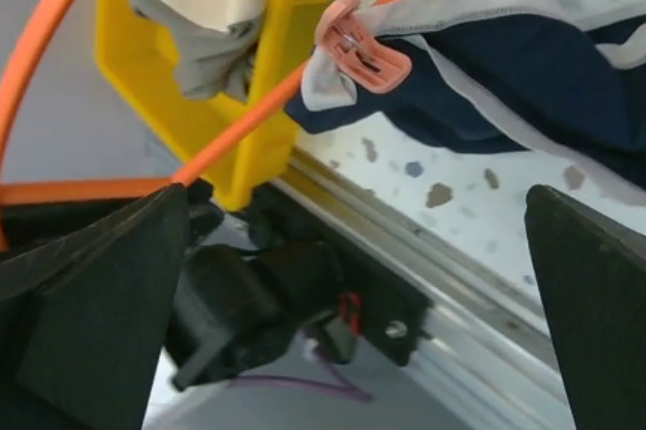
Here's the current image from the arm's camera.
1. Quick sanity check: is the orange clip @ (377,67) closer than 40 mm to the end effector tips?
Nope.
